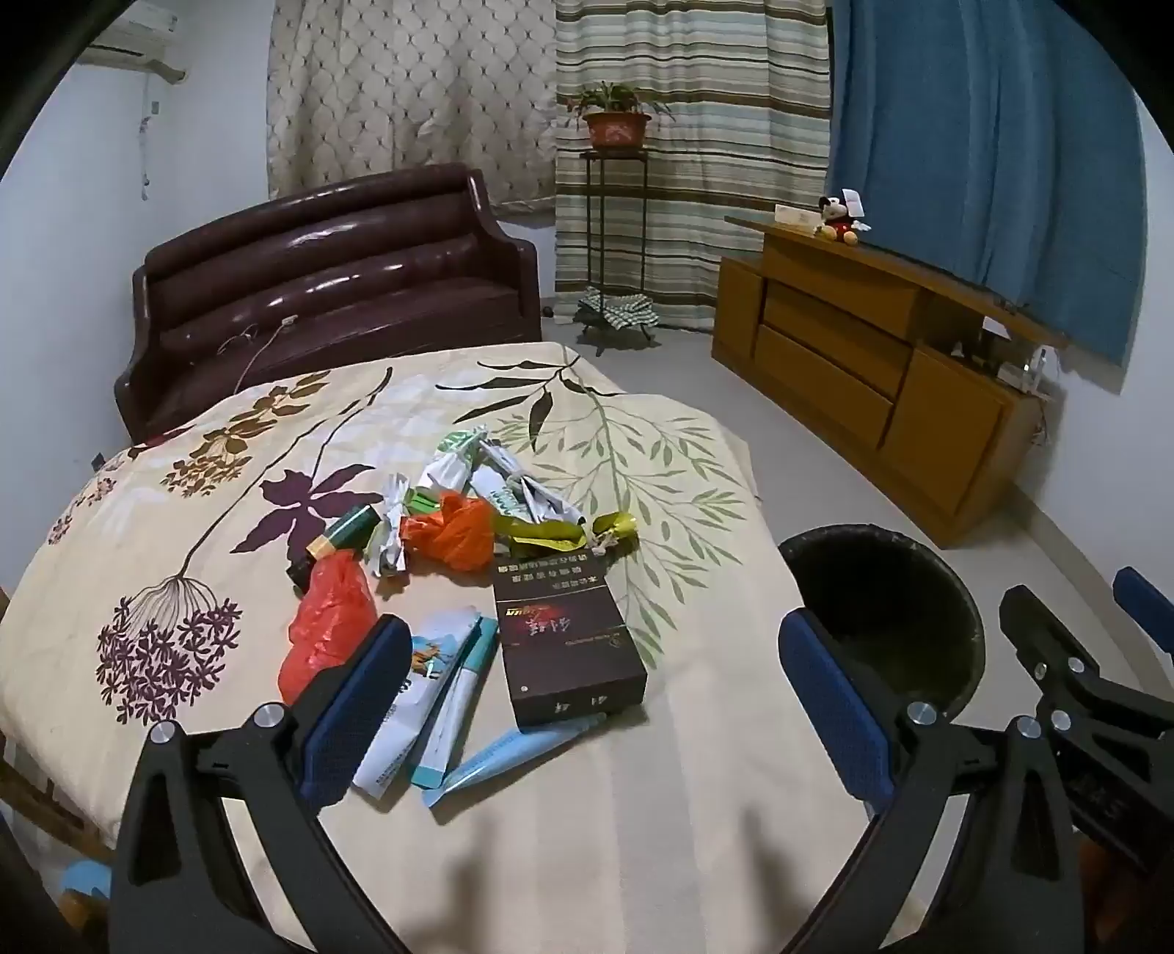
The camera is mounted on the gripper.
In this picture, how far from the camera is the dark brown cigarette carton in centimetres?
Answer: About 17.7 cm from the camera.
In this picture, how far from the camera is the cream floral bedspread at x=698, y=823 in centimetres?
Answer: About 14.1 cm from the camera.
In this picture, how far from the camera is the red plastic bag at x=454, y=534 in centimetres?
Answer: About 23.3 cm from the camera.
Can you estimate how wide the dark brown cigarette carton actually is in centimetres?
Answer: Looks like 5.4 cm.
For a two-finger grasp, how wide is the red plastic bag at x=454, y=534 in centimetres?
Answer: Just about 3.9 cm.
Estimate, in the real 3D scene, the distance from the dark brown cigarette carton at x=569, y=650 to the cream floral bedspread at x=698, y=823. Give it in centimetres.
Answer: The distance is about 9.3 cm.
